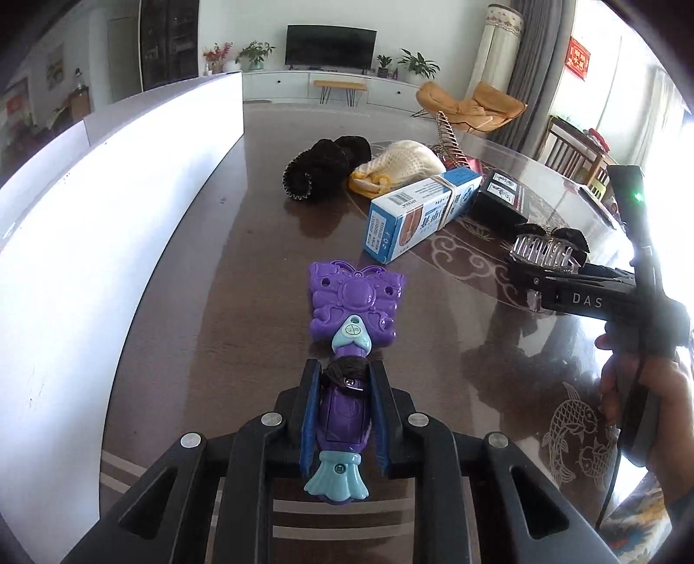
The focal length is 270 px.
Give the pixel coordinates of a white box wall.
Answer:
(109, 195)

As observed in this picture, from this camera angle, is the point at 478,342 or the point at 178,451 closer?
the point at 178,451

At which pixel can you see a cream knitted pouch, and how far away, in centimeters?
[404, 167], 22.6 centimeters

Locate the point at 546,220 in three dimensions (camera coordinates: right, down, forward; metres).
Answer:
(0.298, -0.108, 0.296)

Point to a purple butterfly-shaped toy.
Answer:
[354,304]

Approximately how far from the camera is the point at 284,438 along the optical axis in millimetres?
72

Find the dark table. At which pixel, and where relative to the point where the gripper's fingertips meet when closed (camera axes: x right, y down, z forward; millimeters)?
(217, 304), offset (-77, -29, 23)

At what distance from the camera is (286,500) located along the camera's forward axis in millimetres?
94

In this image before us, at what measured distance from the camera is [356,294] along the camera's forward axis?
0.466ft

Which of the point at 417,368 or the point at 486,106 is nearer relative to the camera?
the point at 417,368

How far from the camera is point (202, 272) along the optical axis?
0.547ft

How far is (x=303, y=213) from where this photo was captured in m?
0.216

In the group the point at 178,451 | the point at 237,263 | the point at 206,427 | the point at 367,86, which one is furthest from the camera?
the point at 367,86

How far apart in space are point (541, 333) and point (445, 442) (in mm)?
163

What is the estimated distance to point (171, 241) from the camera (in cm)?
18.2

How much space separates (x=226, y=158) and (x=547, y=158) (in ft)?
8.786

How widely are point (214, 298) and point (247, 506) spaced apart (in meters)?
0.134

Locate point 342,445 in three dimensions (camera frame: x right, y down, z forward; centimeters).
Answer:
(0.0, 6.0, 9.6)

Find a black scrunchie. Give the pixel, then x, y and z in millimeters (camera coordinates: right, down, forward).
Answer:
(321, 169), at (-17, -102, 202)

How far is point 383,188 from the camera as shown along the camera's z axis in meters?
0.226

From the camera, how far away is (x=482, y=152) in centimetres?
42.7

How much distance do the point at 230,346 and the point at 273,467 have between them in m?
0.087
